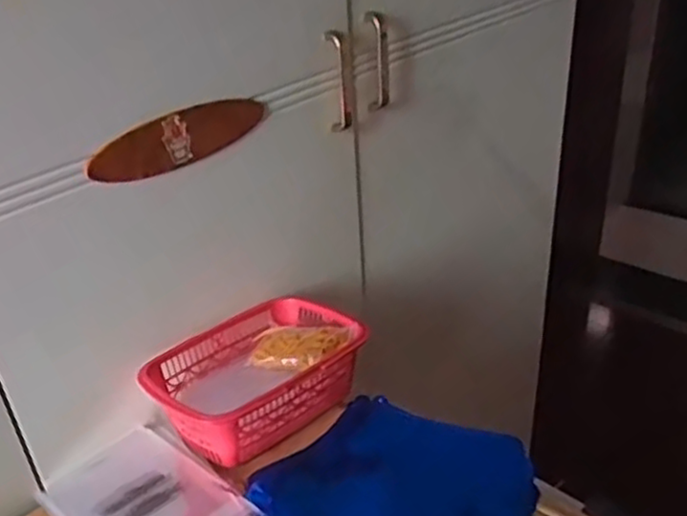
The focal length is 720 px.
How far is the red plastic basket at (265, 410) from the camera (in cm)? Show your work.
Endpoints: (173, 428), (360, 322)
Physical size ≈ 21.7 cm
Apparent size = √((360 - 173)² + (428 - 322)²) = 215 px
Distance = focal length × physical size / apparent size = 720 × 21.7 / 215 = 72.7 cm
